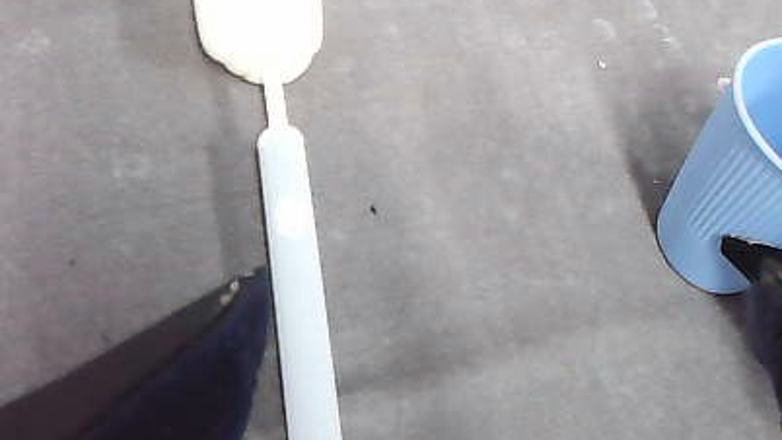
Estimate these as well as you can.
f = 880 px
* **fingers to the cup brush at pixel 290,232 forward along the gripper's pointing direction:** 0.194 meters
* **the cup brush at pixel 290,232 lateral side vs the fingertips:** left
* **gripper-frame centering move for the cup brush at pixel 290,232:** 0.087 meters to the left, 0.092 meters down
